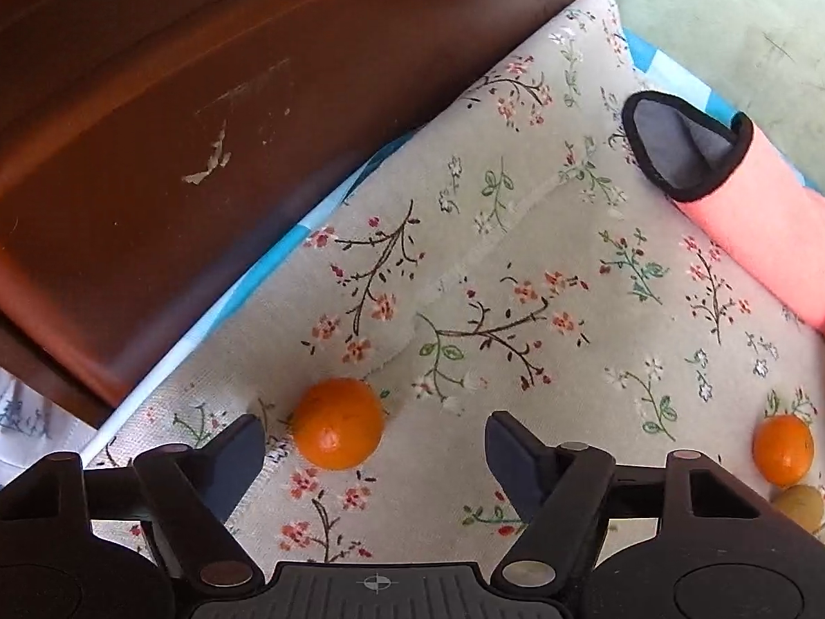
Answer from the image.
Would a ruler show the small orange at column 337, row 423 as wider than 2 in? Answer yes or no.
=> No
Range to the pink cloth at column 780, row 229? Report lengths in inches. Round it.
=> 9
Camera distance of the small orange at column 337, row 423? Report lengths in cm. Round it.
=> 15
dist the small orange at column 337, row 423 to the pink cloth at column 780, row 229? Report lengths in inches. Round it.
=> 10
